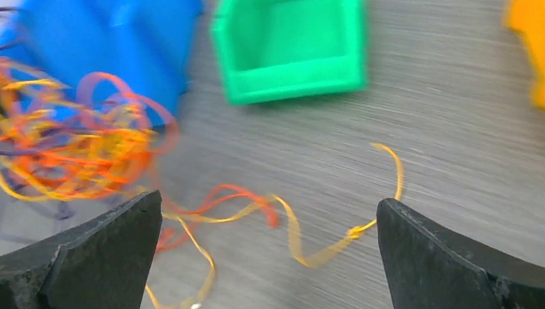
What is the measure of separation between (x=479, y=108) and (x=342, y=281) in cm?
17.6

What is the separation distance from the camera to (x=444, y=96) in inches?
12.60

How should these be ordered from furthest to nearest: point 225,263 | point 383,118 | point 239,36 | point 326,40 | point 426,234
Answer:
point 326,40 > point 239,36 > point 383,118 > point 225,263 > point 426,234

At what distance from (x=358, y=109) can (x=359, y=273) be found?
0.471ft

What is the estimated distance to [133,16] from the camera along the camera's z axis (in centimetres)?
32.7

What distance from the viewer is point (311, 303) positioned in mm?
258

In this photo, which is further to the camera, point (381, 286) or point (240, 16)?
point (240, 16)

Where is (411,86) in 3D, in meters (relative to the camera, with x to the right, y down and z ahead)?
(0.122, -0.059, 0.335)

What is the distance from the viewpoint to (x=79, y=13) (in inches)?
18.38

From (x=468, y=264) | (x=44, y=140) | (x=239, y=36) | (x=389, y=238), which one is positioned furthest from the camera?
(x=239, y=36)

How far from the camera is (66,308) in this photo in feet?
0.274

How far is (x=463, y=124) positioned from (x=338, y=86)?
0.337 ft

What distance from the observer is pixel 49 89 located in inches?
8.01

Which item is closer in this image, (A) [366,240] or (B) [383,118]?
(A) [366,240]

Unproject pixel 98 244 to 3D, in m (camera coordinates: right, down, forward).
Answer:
(-0.045, 0.023, 0.099)

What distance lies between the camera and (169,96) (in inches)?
15.08

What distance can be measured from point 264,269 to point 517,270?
0.220 metres

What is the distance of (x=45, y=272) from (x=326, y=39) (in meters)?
0.361

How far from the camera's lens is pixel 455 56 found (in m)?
0.339

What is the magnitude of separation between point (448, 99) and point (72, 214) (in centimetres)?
35.6

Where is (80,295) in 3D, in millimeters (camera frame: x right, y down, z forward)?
(-45, 33, 90)

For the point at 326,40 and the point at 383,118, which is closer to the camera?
the point at 383,118

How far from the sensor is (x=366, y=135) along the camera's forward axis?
1.051 feet
